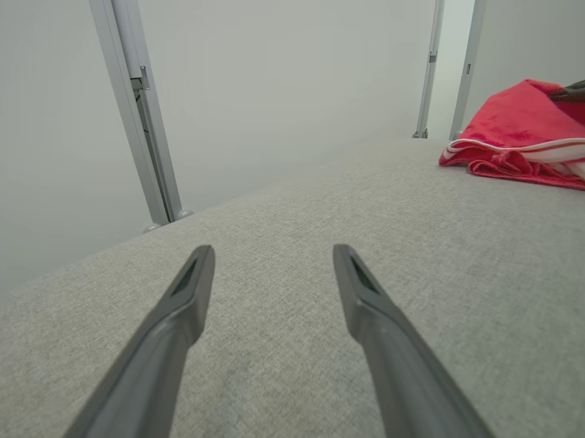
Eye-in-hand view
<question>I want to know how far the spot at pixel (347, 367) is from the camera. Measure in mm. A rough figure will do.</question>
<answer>152 mm</answer>
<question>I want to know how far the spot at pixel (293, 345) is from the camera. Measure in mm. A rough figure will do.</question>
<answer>164 mm</answer>
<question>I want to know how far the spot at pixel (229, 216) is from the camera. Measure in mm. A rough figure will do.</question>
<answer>332 mm</answer>
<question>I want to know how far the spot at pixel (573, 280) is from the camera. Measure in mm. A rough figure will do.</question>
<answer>209 mm</answer>
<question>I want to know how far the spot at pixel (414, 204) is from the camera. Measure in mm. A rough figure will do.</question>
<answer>329 mm</answer>
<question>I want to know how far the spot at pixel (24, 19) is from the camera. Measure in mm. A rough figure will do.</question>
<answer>343 mm</answer>
